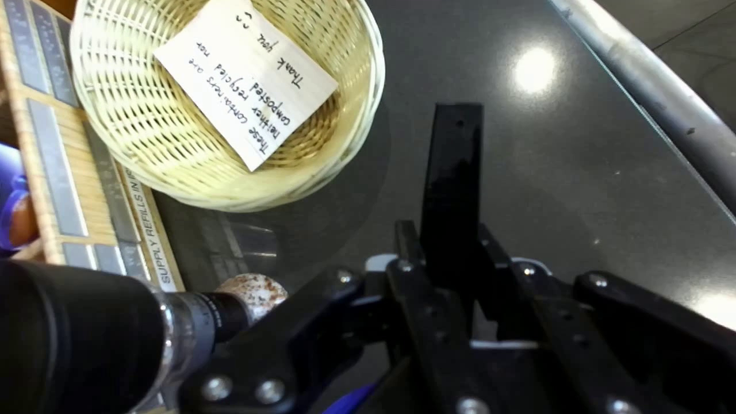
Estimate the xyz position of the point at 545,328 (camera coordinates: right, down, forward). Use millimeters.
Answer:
(39, 27, 92)

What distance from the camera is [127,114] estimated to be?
265 millimetres

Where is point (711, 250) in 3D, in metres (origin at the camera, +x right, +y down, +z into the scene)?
(0.163, 0.021, 0.200)

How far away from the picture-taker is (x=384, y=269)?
0.134 meters

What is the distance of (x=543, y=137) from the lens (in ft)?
0.763

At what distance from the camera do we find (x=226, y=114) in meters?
0.278

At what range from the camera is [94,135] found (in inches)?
10.52

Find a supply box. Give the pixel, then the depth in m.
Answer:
[63, 173], 0.229 m

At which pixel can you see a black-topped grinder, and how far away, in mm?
(87, 339), 124 mm

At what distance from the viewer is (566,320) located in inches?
3.73

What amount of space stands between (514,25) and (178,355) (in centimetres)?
24.6

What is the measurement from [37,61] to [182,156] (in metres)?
0.104

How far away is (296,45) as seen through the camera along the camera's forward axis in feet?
0.913

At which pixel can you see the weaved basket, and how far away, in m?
(138,108), 0.274 m

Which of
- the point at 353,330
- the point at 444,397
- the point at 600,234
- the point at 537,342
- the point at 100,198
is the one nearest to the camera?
the point at 444,397

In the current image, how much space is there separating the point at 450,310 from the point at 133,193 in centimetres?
24.6

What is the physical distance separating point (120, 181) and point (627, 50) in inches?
14.36

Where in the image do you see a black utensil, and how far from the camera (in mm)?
[454, 161], 157 mm

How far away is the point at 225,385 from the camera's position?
8.0cm

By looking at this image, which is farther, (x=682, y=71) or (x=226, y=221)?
(x=682, y=71)

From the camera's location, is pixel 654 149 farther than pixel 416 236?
Yes
